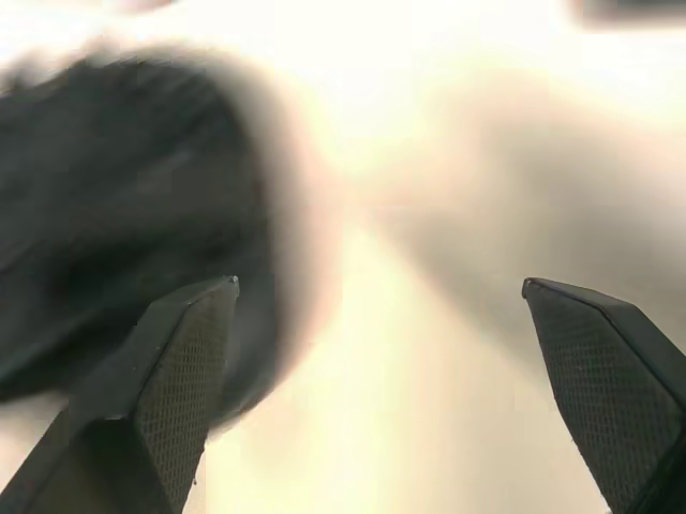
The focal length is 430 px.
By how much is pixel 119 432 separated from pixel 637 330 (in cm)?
8.0

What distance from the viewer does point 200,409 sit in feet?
0.26

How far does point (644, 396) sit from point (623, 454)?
12 mm

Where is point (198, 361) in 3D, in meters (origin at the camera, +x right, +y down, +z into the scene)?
(-0.027, 0.019, 0.077)

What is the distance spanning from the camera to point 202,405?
0.08 metres

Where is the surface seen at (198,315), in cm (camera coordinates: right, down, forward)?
(-2.7, 1.1, 7.8)

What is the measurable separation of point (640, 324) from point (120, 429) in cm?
8.2

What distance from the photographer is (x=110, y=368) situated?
0.204 feet

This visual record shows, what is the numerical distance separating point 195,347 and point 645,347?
0.07m

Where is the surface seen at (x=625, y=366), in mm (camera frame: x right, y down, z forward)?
(45, 17, 66)

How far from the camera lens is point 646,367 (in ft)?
0.20

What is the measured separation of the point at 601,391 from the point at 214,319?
0.241ft

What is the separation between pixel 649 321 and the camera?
0.07 meters

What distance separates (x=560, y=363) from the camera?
0.09 metres

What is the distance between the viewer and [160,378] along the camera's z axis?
0.204 feet

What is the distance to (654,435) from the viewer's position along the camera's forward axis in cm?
6.0

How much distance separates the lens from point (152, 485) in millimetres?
60
